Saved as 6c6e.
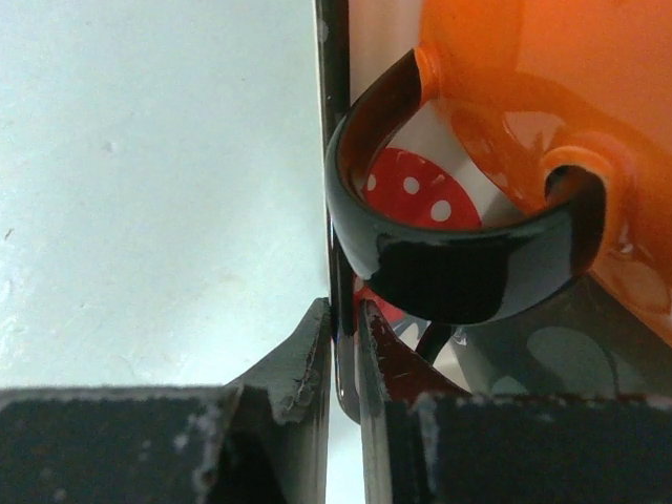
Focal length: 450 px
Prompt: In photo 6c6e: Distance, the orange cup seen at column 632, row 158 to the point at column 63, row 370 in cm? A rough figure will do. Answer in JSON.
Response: {"estimate_cm": 16}

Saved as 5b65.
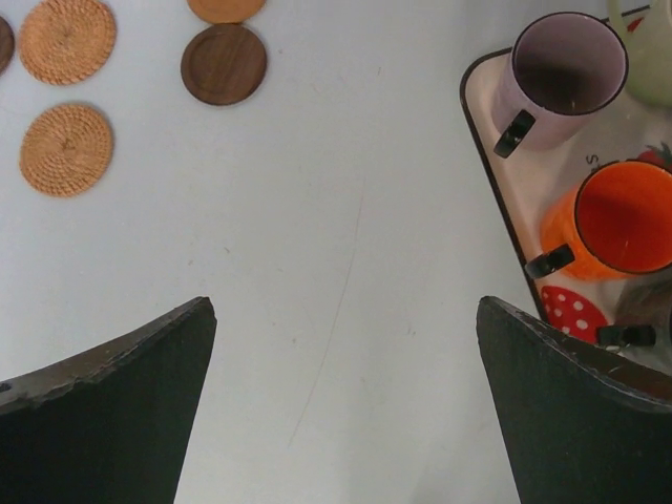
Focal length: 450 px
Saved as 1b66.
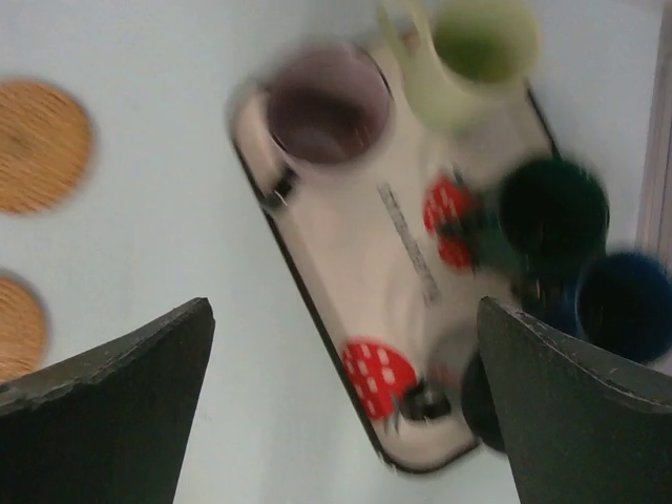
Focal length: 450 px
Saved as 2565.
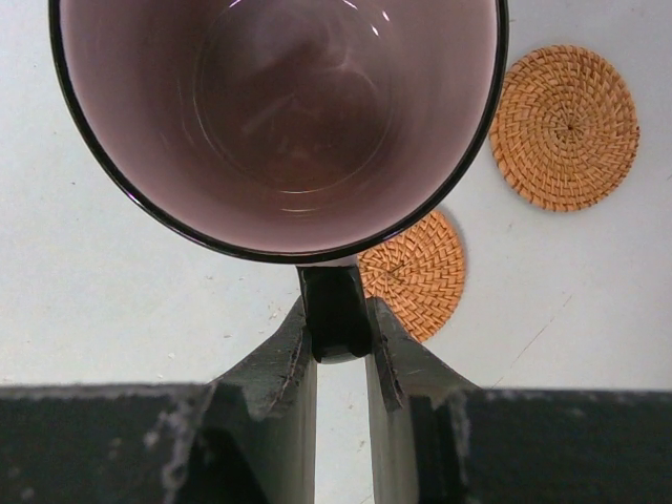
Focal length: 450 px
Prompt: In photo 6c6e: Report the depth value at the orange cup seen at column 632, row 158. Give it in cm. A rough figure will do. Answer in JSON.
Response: {"estimate_cm": 7}

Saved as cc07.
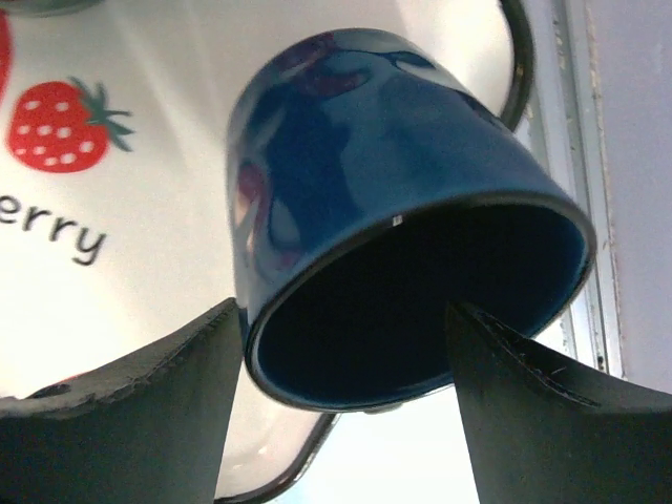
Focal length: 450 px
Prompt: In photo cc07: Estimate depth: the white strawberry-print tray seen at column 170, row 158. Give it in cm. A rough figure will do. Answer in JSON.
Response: {"estimate_cm": 18}

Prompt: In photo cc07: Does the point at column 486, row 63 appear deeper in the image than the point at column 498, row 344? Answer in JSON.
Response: {"estimate": true}

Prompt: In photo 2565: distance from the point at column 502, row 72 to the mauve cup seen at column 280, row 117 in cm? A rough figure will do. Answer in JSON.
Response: {"estimate_cm": 9}

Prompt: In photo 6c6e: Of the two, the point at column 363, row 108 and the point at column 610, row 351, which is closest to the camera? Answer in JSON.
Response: {"estimate": "point at column 363, row 108"}

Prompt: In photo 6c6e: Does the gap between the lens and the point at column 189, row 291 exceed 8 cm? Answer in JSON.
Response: {"estimate": true}

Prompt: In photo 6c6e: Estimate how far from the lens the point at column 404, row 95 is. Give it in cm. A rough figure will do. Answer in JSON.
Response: {"estimate_cm": 10}

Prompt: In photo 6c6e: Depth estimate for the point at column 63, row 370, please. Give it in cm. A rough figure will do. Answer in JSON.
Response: {"estimate_cm": 15}

